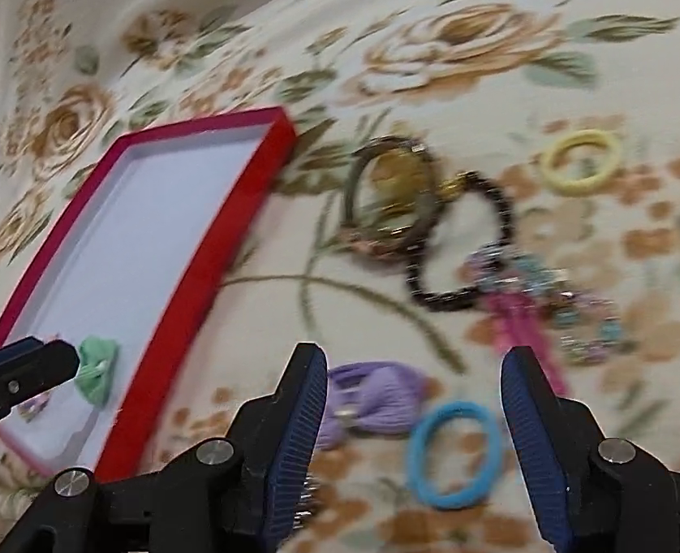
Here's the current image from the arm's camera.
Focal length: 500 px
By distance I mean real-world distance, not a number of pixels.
est. distance pixel (329, 281) to pixel (484, 380): 10.1 cm
farther from camera (pixel (164, 218) vs pixel (484, 380)): pixel (164, 218)
camera range to pixel (671, 231): 16.9 cm
distance between pixel (164, 218) and pixel (217, 507): 33.1 cm
